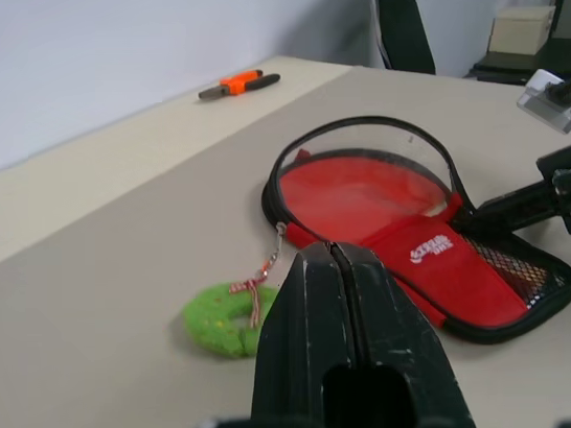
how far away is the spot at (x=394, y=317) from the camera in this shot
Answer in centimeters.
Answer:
About 7 cm from the camera.
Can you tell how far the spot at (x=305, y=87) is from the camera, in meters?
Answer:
About 0.71 m.
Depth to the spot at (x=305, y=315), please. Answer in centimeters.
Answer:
7 cm from the camera.
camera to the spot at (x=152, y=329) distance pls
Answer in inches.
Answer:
Roughly 11 in.
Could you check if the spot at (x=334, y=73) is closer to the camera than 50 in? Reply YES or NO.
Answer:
YES
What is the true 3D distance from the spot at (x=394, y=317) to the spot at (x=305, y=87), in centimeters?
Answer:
About 68 cm.
